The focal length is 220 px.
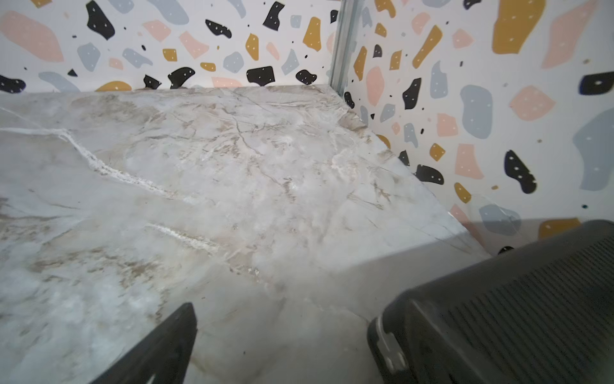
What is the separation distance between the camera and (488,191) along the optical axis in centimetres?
24.9

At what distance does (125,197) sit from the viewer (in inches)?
8.12

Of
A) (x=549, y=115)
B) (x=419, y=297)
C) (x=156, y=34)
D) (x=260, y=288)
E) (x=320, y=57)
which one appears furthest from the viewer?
(x=320, y=57)

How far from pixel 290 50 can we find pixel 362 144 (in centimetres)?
25.7

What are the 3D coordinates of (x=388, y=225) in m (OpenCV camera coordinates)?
(0.086, 0.032, 0.215)

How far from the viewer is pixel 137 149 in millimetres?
254

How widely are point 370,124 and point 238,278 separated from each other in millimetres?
366

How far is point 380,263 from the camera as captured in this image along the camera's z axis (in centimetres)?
18.6

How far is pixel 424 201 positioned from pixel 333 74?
34.3 centimetres

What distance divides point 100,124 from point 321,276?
0.33 metres

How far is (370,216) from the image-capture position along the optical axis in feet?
0.72

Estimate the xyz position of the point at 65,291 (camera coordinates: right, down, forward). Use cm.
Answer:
(-16.3, 6.4, 14.8)

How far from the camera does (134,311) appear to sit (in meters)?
0.14

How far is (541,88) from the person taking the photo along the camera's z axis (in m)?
0.20

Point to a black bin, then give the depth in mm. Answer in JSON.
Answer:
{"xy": [515, 299], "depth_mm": 107}

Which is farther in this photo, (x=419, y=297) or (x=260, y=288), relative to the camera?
(x=260, y=288)

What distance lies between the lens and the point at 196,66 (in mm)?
395

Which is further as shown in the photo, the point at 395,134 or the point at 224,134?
the point at 395,134
